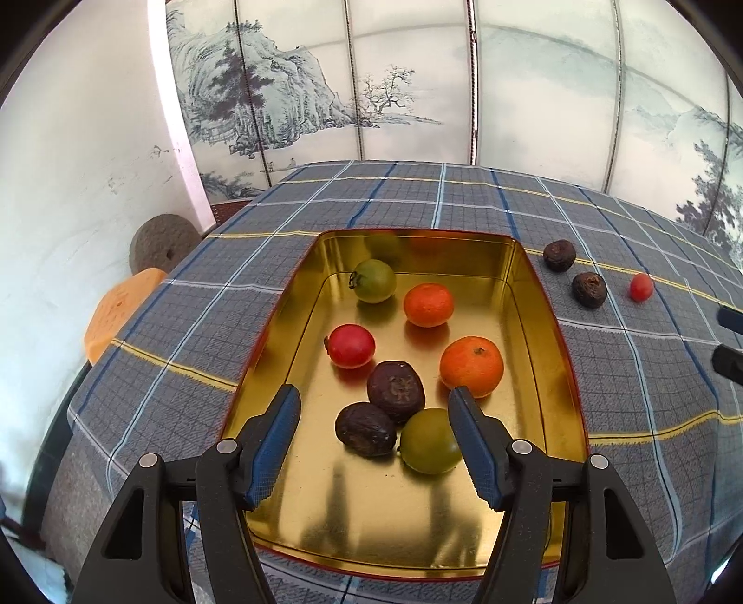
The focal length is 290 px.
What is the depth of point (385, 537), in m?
0.116
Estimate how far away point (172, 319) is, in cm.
25.3
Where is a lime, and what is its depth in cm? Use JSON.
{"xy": [429, 447], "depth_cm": 12.5}
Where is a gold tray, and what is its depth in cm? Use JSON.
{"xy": [342, 510], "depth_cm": 12.9}
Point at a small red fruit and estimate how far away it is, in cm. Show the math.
Pixel: (349, 347)
Edges: (329, 356), (372, 335)
Apparent size = √((372 − 329)² + (356 − 335)²) = 48 px
Actual size ≈ 3.1 cm
Distance = focal length × actual size ÷ apparent size = 290 × 3.1 ÷ 48 = 18.7 cm
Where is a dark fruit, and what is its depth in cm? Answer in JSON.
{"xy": [365, 429], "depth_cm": 13.5}
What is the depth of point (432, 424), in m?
0.130
